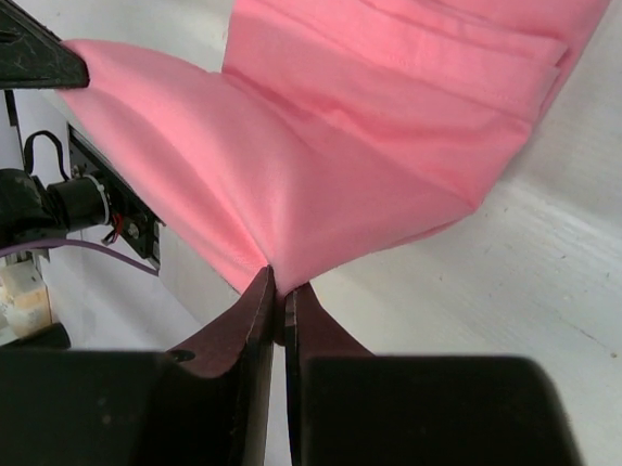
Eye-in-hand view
**Question:** The spot at (x=280, y=37) is further than the spot at (x=570, y=70) by how much? Answer in a sentence.
**Answer:** The depth offset of the spot at (x=280, y=37) relative to the spot at (x=570, y=70) is 6.9 cm.

**Question:** Say the depth of the spot at (x=556, y=41). Answer in a sentence.
**Answer:** The z-distance from the camera to the spot at (x=556, y=41) is 17.5 cm.

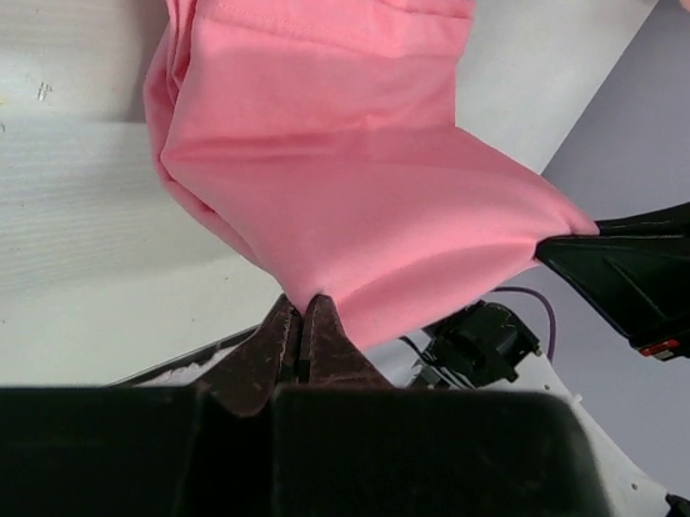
**Question:** The spot at (x=388, y=58) is further than the spot at (x=44, y=79) by how much? Answer in a sentence.
**Answer:** The depth offset of the spot at (x=388, y=58) relative to the spot at (x=44, y=79) is 8.2 cm.

**Question:** Say the depth of the spot at (x=49, y=356). Answer in a sentence.
**Answer:** The z-distance from the camera to the spot at (x=49, y=356) is 25.8 cm.

